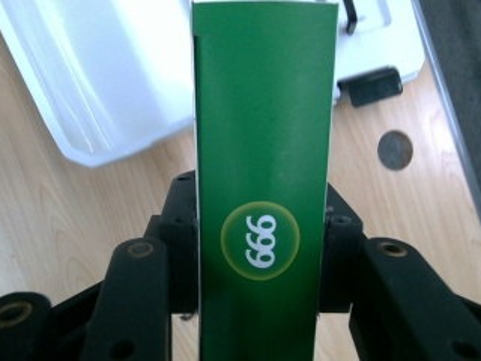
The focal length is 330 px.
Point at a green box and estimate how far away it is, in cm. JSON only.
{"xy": [263, 41], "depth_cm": 6.3}
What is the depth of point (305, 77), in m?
0.064
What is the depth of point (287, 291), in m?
0.074
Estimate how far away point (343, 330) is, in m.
0.380
